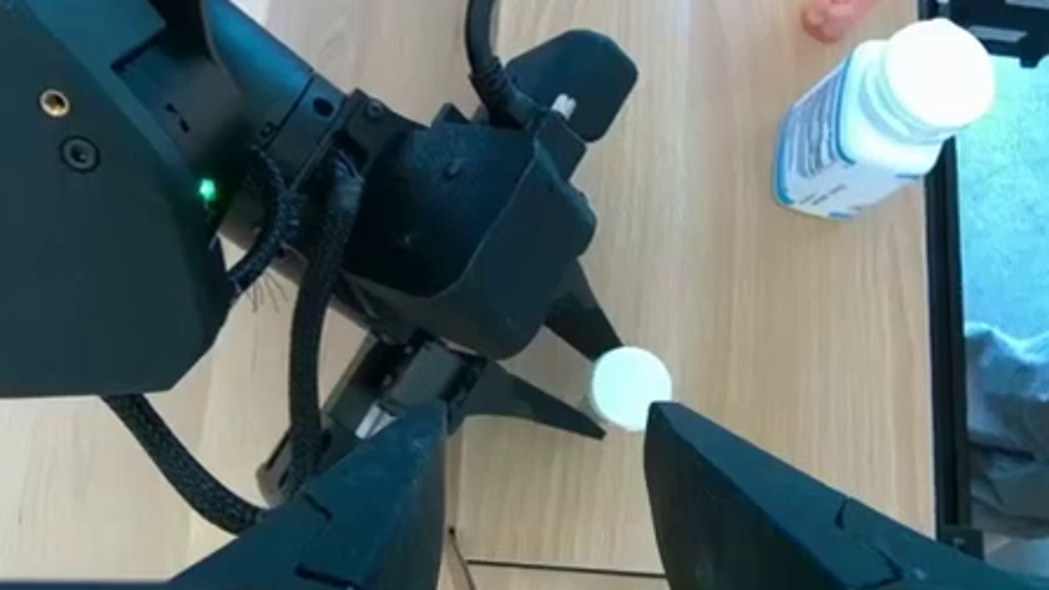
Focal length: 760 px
<question>What's the actual width across the white-capped bottle at [867, 129]?</question>
<answer>About 5.1 cm.</answer>
